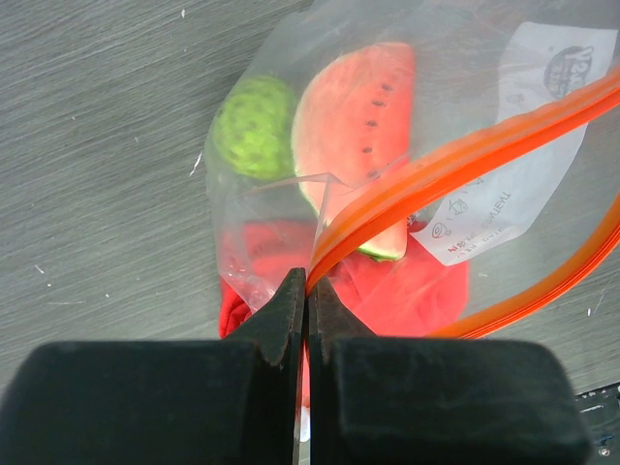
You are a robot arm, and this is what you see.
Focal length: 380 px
From the viewpoint of this photo, point (547, 31) is 31.1 cm away.
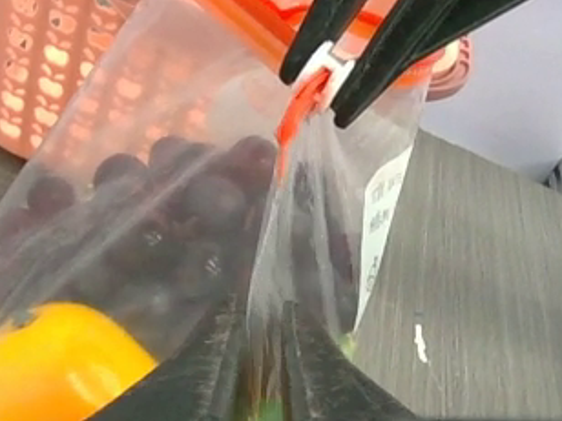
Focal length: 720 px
From the viewpoint of this photo, point (477, 296) is 54.7 cm away.
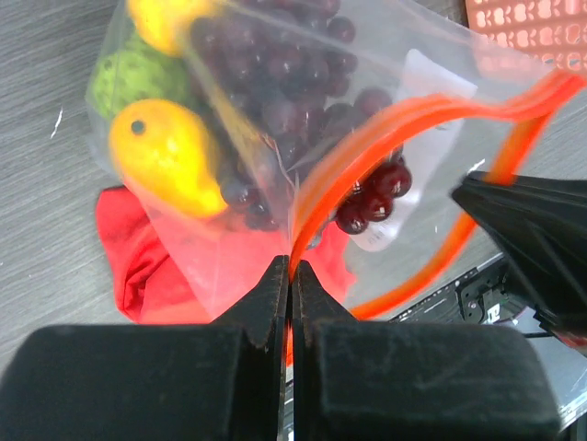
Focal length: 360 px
From the viewpoint of this photo, point (197, 289) is 29.2 cm away.
